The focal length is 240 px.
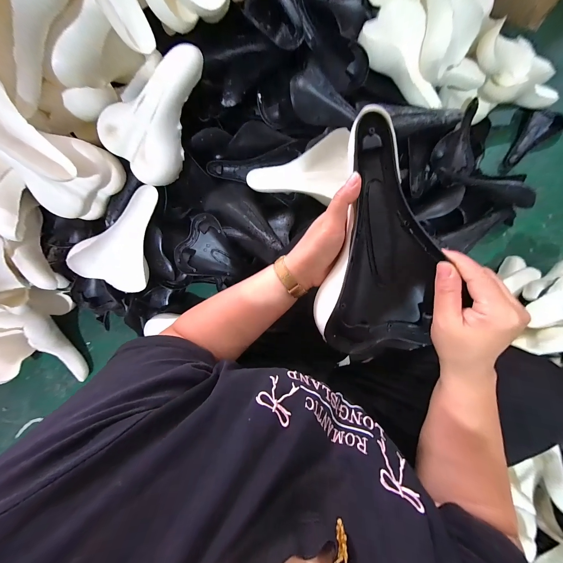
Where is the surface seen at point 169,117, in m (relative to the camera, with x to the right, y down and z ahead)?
(-0.213, -0.312, 0.453)

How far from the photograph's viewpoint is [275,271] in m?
0.288

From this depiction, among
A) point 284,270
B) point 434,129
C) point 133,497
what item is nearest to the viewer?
point 133,497

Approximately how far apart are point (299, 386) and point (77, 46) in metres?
0.678

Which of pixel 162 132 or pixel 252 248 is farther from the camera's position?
pixel 252 248

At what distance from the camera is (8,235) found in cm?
46.0

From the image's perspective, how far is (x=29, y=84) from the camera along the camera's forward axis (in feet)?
1.313

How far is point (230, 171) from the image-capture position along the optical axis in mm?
595

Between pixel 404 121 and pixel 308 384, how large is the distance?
0.655 m

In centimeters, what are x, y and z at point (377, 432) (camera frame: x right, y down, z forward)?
(9.8, 15.4, 24.3)

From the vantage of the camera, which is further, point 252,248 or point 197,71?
point 252,248

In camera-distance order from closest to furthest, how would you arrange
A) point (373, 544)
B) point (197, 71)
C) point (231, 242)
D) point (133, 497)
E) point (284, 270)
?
point (133, 497), point (373, 544), point (284, 270), point (197, 71), point (231, 242)

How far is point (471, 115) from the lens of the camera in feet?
2.208

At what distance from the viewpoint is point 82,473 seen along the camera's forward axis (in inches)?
4.97

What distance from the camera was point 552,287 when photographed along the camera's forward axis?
555 millimetres

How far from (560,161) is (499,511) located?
3.357ft

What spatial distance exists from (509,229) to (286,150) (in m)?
0.743

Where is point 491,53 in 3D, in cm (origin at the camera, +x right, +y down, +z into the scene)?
(51.8, -56.4, 58.8)

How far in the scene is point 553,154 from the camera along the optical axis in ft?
2.449

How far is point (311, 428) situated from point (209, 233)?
20.03 inches

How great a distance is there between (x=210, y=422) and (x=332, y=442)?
0.126 m

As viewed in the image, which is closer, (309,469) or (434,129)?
(309,469)

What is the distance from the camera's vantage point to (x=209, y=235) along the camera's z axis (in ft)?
1.995
